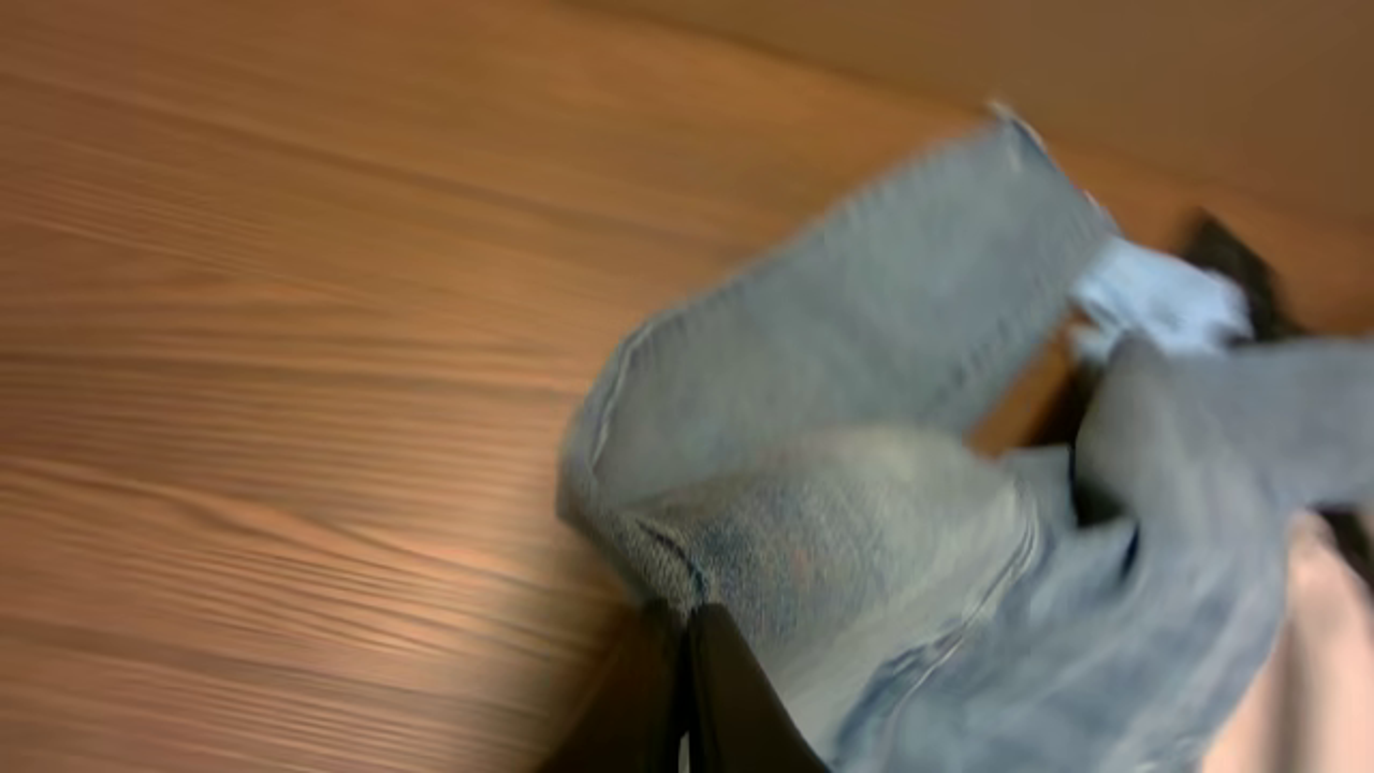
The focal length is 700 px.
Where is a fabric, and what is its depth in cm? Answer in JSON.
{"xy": [1010, 613], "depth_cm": 37.5}
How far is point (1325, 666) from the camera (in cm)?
37.3
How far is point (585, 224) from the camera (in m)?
0.436
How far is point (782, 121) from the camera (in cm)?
47.9
